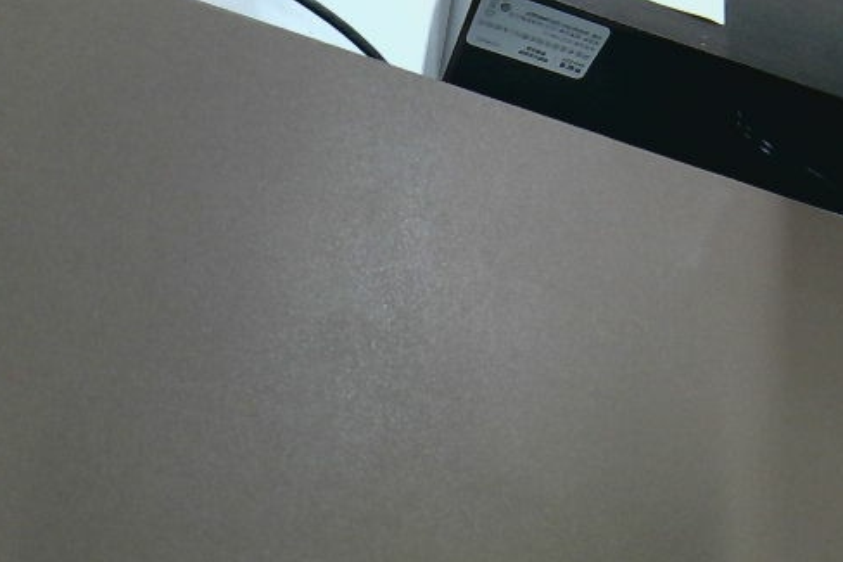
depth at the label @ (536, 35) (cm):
31
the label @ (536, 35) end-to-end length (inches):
2
